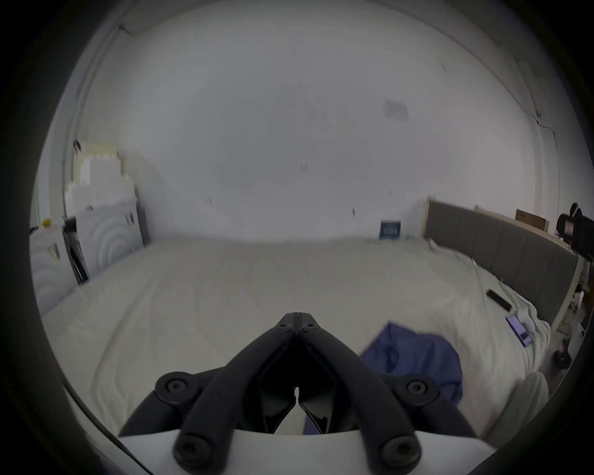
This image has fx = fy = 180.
nearer to lens (pixel x=187, y=139 / pixel x=359, y=335): pixel x=359, y=335
pixel x=273, y=191 depth estimate: 107 centimeters
closer to viewer pixel x=421, y=202 vs pixel x=325, y=250: pixel x=325, y=250
camera depth of pixel x=317, y=164: 103 centimeters
